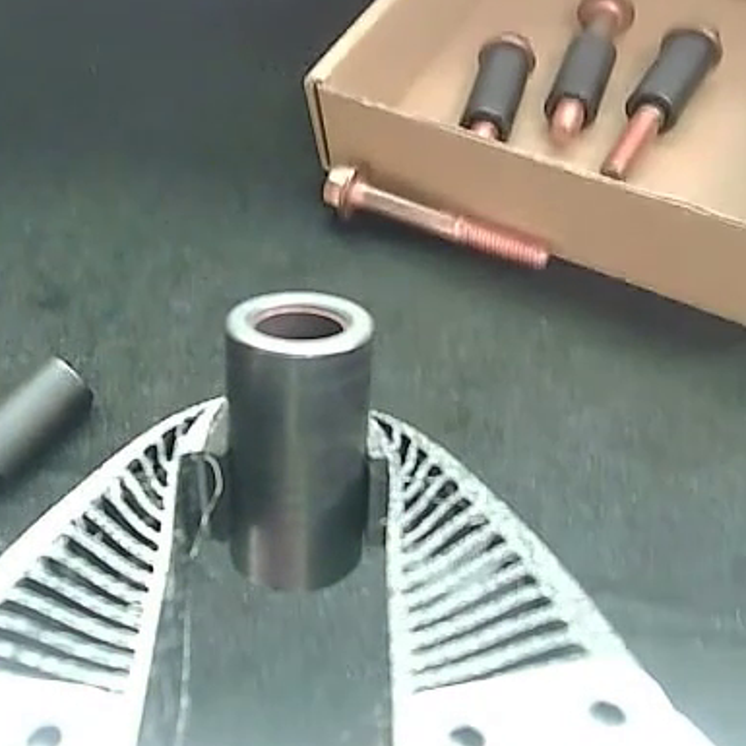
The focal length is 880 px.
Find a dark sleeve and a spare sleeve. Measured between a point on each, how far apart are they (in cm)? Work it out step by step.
Dark sleeve: pixel (299, 435), depth ≈ 11.1 cm
Spare sleeve: pixel (26, 417), depth ≈ 27.0 cm
Offset across the image ≈ 8.8 cm
Depth offset = 27.0 − 11.1 = 15.9 cm
Total distance = √(offset across the image² + depth offset²) = √(8.8² + 15.9²) = 18.2 cm
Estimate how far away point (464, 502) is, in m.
0.11
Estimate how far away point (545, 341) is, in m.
0.27
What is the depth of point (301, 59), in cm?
37.5
